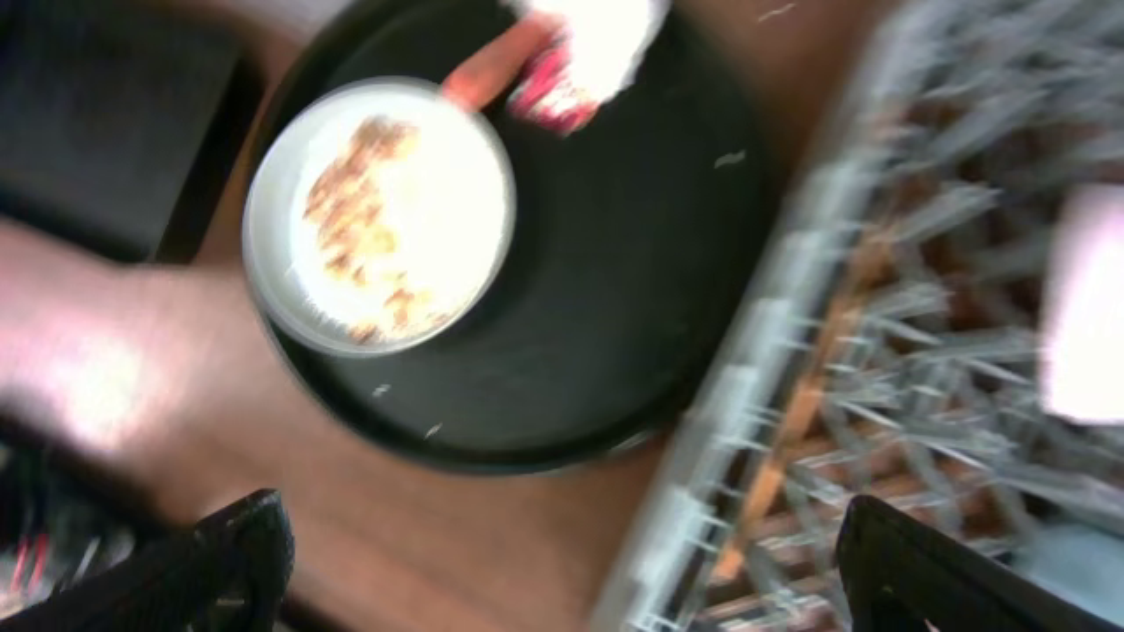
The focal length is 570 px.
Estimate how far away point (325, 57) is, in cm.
42.1
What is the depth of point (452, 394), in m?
0.390
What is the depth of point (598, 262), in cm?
39.0
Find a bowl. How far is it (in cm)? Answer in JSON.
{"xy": [404, 99], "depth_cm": 40.5}
